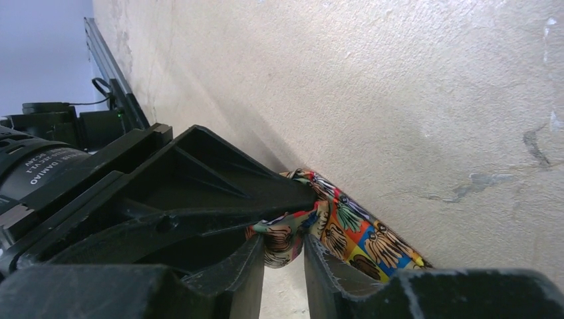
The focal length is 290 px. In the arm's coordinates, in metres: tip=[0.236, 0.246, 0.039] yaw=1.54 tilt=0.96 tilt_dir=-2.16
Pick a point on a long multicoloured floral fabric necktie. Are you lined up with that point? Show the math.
Long multicoloured floral fabric necktie: at (359, 239)
Spot straight below the gripper: (326, 215)
Error right in the picture ≈ 0.027 m
Error up in the picture ≈ -0.002 m
Picture right, in the arm's axes = (cos(yaw), sin(yaw)) = (cos(1.54), sin(1.54)) = (0.031, 1.000)
Picture up, in the arm's axes = (-sin(yaw), cos(yaw)) = (-1.000, 0.031)
Move = error right × picture right + error up × picture up = 0.027 × (0.031, 1.000) + (-0.002) × (-1.000, 0.031) = (0.003, 0.027) m
Target = tip + move = (0.236, 0.246) + (0.003, 0.027) = (0.239, 0.273) m
Distance to move = √(0.003² + 0.027²) = 0.027 m
Lined up (within 0.02 m)? 0.027 ≥ 0.02, so no
